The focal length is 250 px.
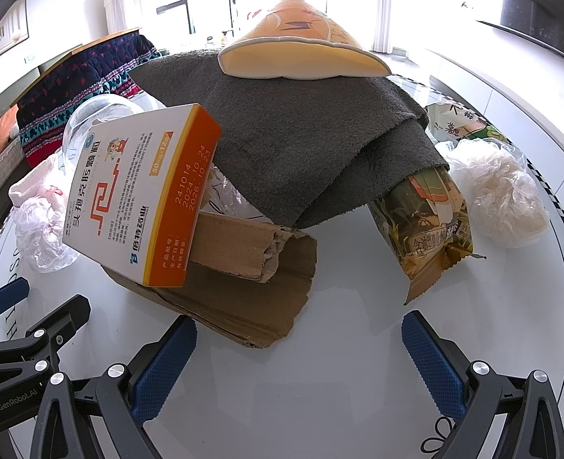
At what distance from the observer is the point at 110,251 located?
7.4 cm

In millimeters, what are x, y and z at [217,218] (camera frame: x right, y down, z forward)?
(-24, -4, 91)

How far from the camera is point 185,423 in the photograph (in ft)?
0.25

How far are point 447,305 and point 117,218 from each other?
148mm

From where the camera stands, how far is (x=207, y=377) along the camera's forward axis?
0.09 meters

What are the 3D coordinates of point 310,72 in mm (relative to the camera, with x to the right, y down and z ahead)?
(11, -68, 92)

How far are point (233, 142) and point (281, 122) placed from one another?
20 mm

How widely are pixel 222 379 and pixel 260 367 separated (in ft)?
0.06

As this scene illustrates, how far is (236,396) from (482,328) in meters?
0.12

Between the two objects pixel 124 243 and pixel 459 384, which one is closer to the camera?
pixel 459 384

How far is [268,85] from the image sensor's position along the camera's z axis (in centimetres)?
9.3

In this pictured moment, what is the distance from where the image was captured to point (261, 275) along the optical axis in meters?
0.09

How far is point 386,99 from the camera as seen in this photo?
0.296 ft

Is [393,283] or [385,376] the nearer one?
[385,376]

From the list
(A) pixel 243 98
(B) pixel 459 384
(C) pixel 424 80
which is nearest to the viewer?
(B) pixel 459 384

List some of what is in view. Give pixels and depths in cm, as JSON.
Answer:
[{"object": "grey towel", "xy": [299, 135], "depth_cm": 8.6}, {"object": "snack wrapper", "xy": [432, 225], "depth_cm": 8.1}, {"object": "tabletop", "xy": [339, 379], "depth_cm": 8.6}, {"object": "medicine box", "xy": [135, 192], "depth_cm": 7.4}]

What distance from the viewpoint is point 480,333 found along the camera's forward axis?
8.7cm

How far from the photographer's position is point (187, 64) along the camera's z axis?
4.27 inches
